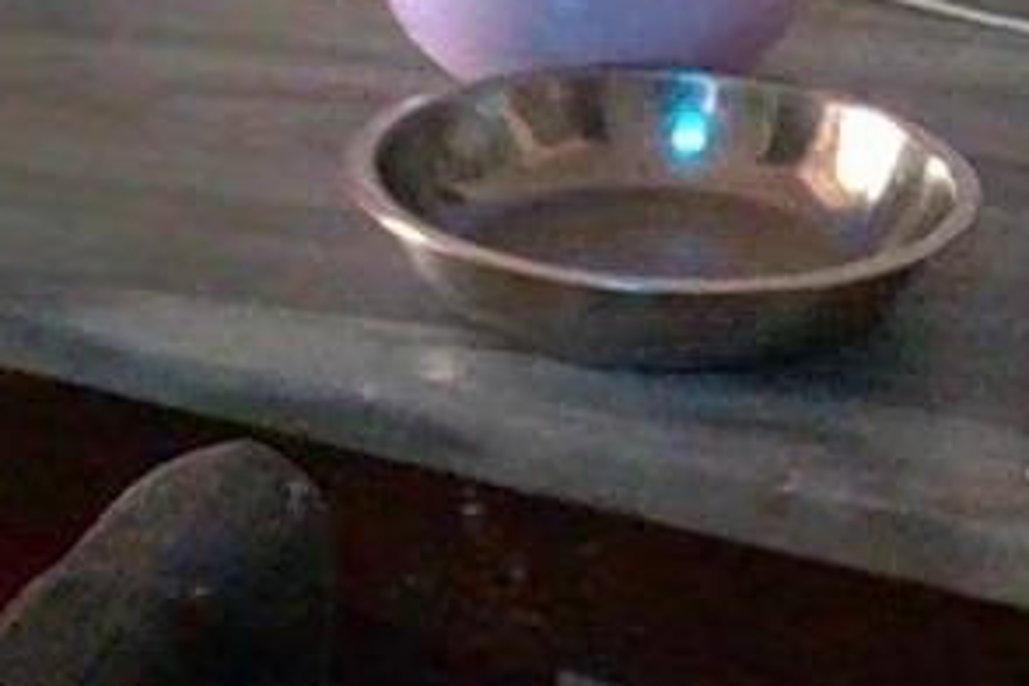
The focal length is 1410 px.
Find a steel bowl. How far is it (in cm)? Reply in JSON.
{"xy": [617, 215], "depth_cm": 35.5}
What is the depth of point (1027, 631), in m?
0.26
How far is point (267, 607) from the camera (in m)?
0.08
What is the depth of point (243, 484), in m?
0.09
